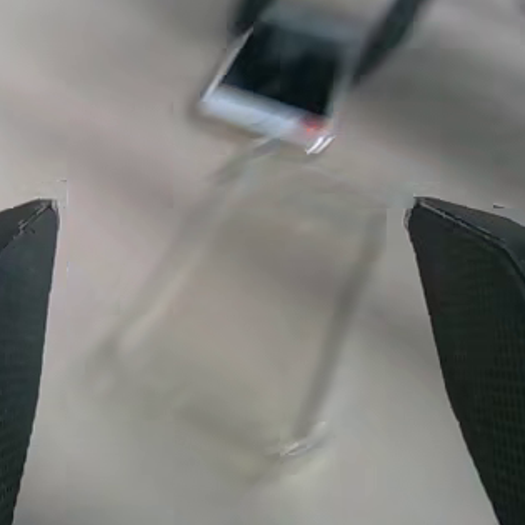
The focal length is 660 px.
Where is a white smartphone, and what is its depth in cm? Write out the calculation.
Position in the image: (282, 80)
Opposite edges: (229, 54), (344, 94)
Size in pixels = √((344 − 229)² + (94 − 54)²) = 122 px
Real size ≈ 5.6 cm
Distance = focal length × real size ÷ size in pixels = 660 × 5.6 ÷ 122 = 30.3 cm
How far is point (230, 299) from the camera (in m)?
0.201
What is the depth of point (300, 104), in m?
0.291
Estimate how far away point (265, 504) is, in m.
0.152
